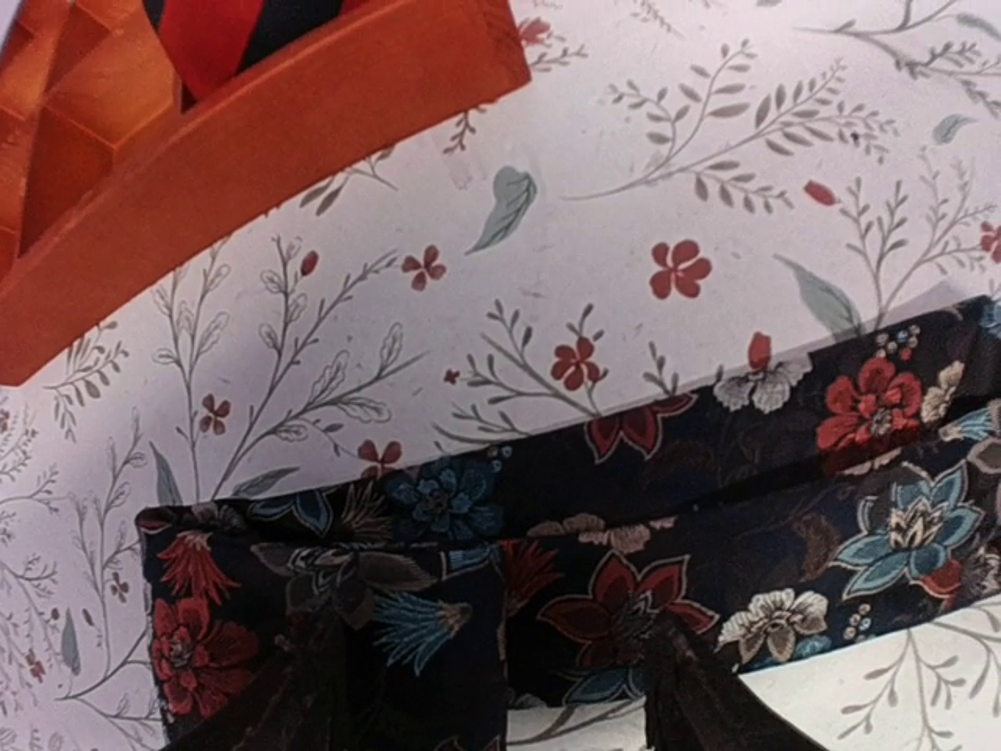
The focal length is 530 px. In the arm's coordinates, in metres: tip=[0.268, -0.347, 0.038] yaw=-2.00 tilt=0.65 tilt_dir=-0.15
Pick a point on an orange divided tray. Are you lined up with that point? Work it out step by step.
Orange divided tray: at (119, 183)
Going straight down, the gripper lands at: (502, 629)
Offset right in the image ≈ -0.105 m
Offset up in the image ≈ 0.106 m
Image right, in the arm's axes = (cos(yaw), sin(yaw)) = (cos(-2.00), sin(-2.00)) = (-0.416, -0.909)
Image up, in the arm's axes = (-sin(yaw), cos(yaw)) = (0.909, -0.416)
Move = offset right × image right + offset up × image up = -0.105 × (-0.416, -0.909) + 0.106 × (0.909, -0.416) = (0.140, 0.051) m
Goal = tip + move = (0.268, -0.347) + (0.140, 0.051) = (0.408, -0.296) m
Distance to move = √(0.140² + 0.051²) = 0.149 m
Lined up (within 0.02 m)? 0.149 ≥ 0.02, so no
